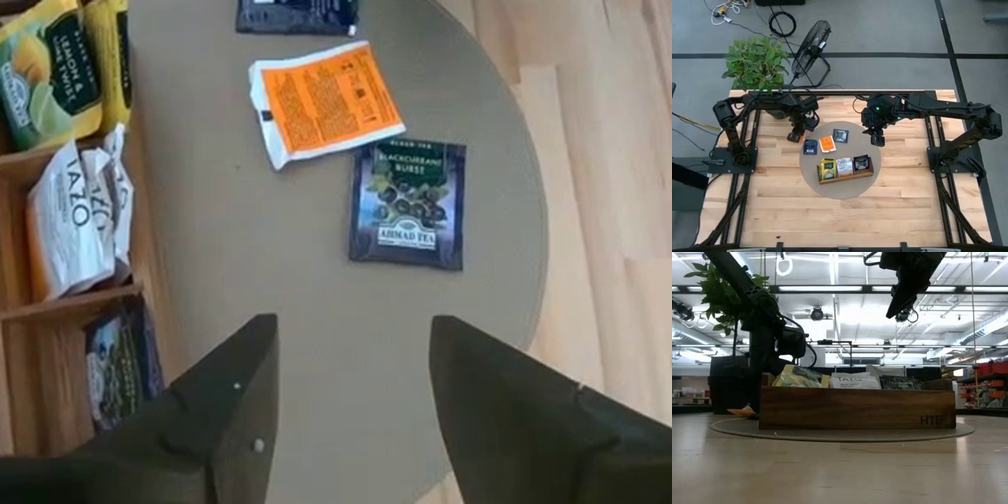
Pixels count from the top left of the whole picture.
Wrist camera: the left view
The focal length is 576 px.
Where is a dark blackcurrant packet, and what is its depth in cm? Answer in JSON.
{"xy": [410, 201], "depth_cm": 32.6}
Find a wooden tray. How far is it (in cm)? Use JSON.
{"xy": [13, 242], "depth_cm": 29.0}
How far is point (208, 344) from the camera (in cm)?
31.0
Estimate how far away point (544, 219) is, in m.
0.331
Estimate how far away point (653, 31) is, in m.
0.364
